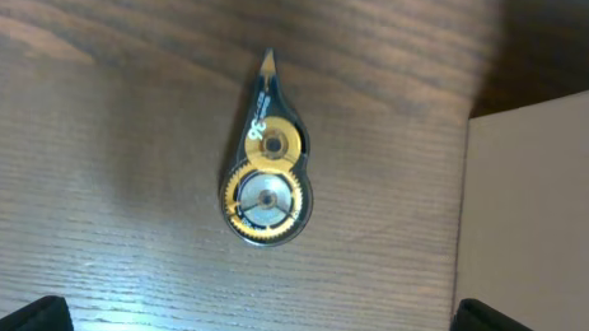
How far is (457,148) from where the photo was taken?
0.248 meters

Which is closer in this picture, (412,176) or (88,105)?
(88,105)

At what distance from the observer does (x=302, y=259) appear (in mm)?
222

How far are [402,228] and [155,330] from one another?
14.4 centimetres

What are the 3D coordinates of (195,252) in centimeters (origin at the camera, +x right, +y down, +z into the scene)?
(-5.1, 4.5, 20.7)

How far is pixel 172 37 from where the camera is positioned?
0.208m

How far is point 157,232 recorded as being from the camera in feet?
0.665

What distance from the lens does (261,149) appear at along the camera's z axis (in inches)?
8.07

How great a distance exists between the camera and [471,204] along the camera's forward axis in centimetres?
23.7

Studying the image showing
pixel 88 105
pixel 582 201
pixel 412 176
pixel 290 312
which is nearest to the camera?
pixel 582 201

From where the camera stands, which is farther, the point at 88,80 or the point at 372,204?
the point at 372,204

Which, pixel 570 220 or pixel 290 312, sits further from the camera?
pixel 290 312

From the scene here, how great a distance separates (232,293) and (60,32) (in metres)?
0.156

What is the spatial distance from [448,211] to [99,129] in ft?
0.643

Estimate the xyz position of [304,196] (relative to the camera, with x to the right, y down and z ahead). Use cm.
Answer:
(0.5, 1.6, 20.9)

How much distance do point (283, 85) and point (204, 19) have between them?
0.175ft

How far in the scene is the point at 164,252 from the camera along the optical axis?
203 mm

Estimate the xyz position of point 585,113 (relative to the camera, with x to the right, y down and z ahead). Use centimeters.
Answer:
(11.7, -2.1, 17.7)

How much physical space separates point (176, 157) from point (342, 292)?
0.116m

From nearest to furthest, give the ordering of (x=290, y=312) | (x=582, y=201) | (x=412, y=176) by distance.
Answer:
(x=582, y=201)
(x=290, y=312)
(x=412, y=176)

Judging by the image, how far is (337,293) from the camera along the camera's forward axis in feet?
0.745

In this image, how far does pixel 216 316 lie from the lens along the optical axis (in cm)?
20.9

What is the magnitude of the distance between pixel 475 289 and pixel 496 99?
11.2 cm
